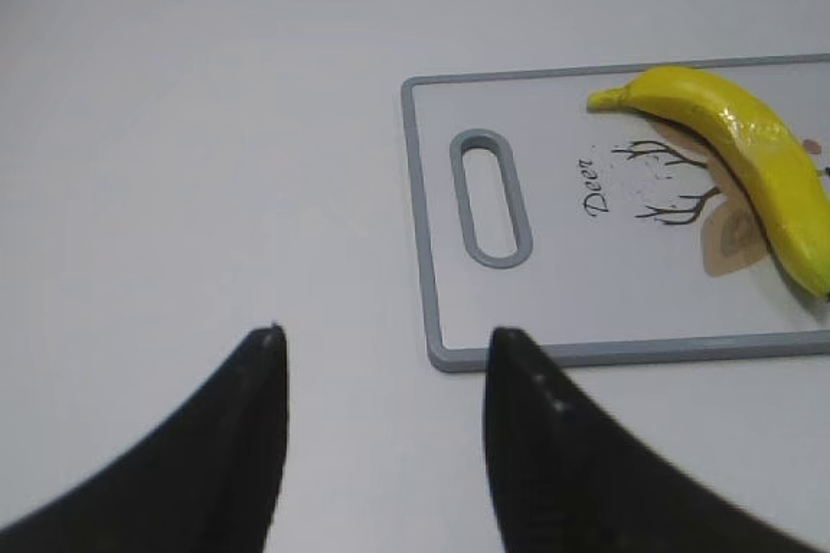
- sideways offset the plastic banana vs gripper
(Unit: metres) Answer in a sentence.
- The lateral offset of the plastic banana from the gripper fingertips is 0.220 m right.
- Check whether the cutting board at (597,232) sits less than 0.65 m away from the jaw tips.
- yep
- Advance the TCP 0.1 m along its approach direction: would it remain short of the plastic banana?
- yep
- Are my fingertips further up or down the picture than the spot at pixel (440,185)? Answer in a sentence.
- The fingertips are further down in the picture.
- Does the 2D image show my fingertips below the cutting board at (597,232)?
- Yep.
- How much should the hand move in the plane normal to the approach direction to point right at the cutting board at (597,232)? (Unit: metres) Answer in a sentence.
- The alignment correction needed for the cutting board at (597,232) in gripper coordinates is 0.129 m right and 0.096 m down.
